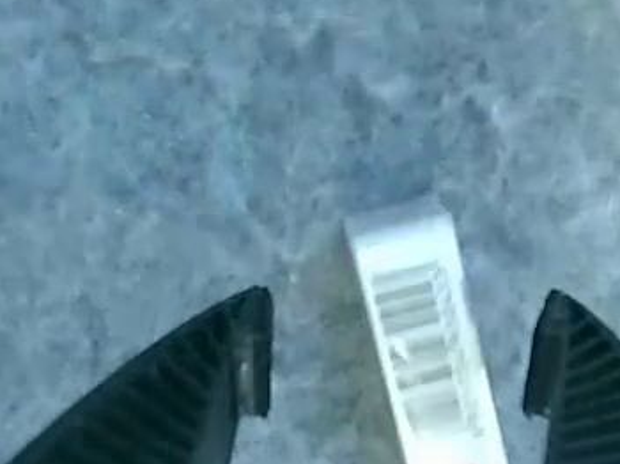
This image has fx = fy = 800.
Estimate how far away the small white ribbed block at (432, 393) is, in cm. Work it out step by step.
True size ≈ 1.6 cm
Endpoints: (390, 403), (488, 381)
Apparent size = sqrt((488 - 390)^2 + (403 - 381)^2) = 100 px
Distance = focal length * true size / apparent size = 800 * 1.6 / 100 = 12.8 cm
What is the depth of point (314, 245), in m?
0.133
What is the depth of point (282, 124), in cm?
12.9
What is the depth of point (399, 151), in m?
0.130
